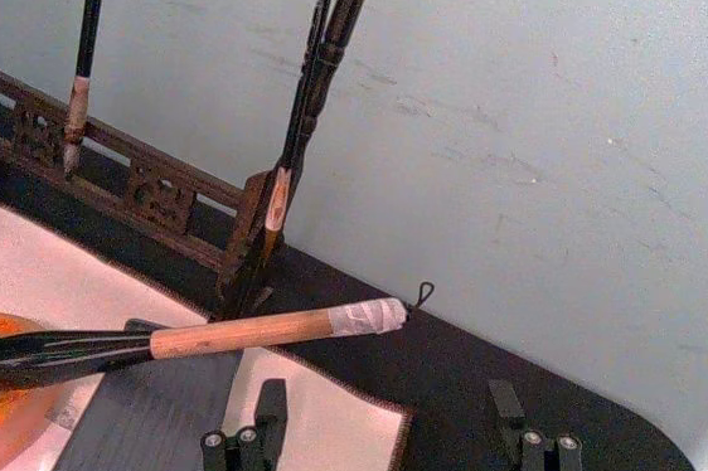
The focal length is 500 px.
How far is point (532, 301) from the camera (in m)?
0.452
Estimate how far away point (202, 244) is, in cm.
32.4
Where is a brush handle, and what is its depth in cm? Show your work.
Pixel: (376, 316)
Endpoints: (150, 348), (405, 312)
Size in the image = √((405 − 150)² + (348 − 312)²) = 258 px
Physical size ≈ 11.6 cm
Depth = focal length × physical size / size in the image = 500 × 11.6 / 258 = 22.5 cm
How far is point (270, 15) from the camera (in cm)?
42.6
